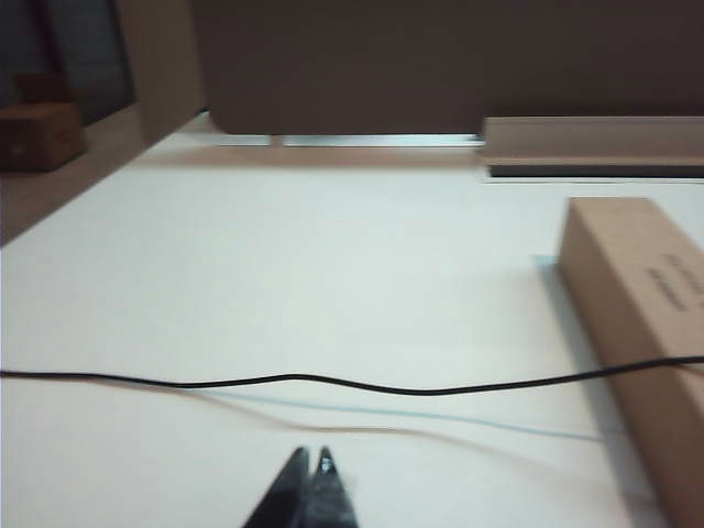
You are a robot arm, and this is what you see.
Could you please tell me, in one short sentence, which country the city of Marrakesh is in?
Marrakesh is in Morocco.
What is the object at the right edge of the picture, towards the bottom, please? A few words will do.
A long brown cardboard box.
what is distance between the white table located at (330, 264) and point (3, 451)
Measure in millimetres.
That's roughly 275 millimeters.
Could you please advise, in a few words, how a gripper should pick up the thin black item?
Pinch it gently, without sharp bends.
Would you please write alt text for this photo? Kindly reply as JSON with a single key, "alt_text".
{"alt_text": "A black cable stretches across the view above a white tabletop, with a cardboard box on the right and dark gripper tips at the bottom."}
